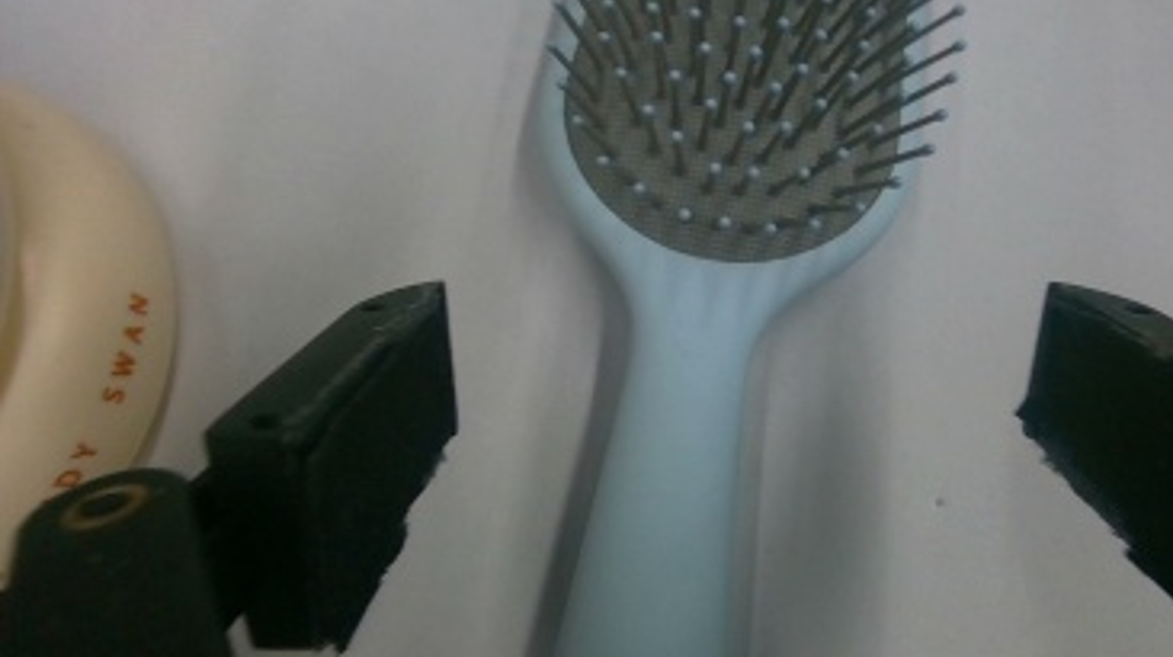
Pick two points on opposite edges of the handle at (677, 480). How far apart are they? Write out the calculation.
Real size: about 2.2 cm
Opposite edges: (602, 474), (736, 485)
Size in the image = sqrt((736 - 602)^2 + (485 - 474)^2) = 134 px
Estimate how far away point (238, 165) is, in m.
0.142
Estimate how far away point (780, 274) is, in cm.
12.0
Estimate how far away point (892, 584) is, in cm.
12.5
